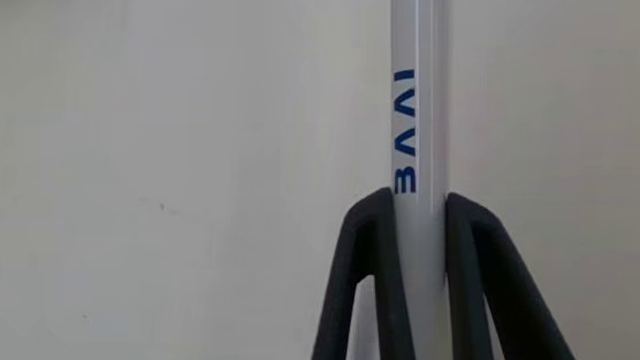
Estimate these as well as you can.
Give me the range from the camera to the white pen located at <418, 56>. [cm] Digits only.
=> 12.9
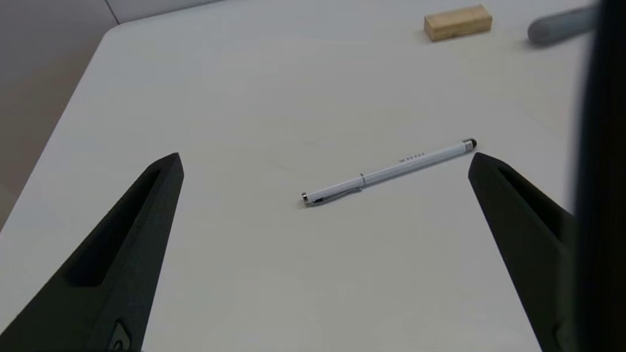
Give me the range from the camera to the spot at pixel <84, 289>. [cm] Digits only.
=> 7.0
